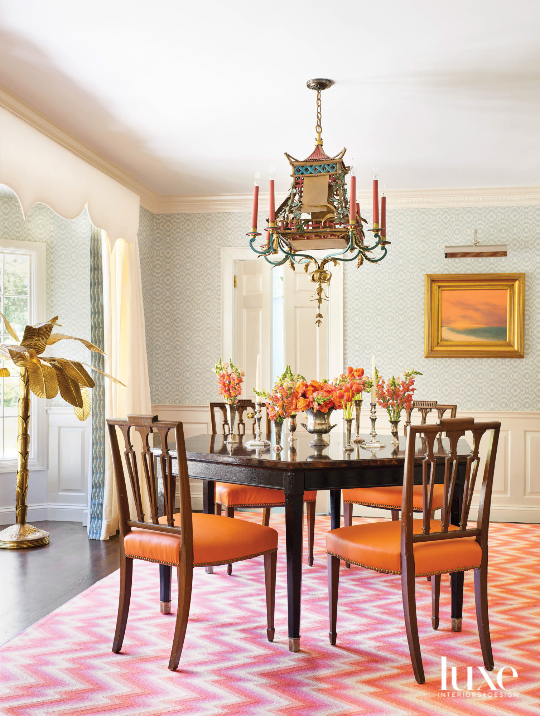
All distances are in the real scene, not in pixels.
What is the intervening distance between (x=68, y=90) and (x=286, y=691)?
3.14m

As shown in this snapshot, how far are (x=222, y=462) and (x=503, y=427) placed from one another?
3345 millimetres

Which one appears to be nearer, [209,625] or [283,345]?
[209,625]

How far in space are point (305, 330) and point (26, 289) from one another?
2.42m

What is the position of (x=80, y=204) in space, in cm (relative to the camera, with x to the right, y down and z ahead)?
(-126, -102, 412)

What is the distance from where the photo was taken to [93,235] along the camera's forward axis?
457cm

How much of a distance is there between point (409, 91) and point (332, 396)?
1.79 meters

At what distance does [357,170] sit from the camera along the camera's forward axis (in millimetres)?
4934

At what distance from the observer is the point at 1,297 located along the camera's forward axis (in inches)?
201

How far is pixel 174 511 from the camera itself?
5.15 meters

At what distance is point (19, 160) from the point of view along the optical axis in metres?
3.40

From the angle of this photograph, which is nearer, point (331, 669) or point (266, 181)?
point (331, 669)

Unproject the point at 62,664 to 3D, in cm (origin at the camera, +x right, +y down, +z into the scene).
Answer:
(-83, 123, 249)

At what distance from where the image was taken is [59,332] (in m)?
5.07

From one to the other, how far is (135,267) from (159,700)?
3433 mm

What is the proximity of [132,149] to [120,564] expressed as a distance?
9.78ft

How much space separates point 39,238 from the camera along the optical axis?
204 inches

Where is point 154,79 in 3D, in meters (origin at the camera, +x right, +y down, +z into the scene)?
(-0.62, -1.49, 3.30)

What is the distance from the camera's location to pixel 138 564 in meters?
3.93

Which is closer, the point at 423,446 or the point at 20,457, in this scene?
the point at 423,446

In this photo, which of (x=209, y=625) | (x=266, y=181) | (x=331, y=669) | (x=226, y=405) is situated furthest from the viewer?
(x=266, y=181)

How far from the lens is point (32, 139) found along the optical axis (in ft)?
11.8

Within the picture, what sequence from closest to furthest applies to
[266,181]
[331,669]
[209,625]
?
[331,669], [209,625], [266,181]
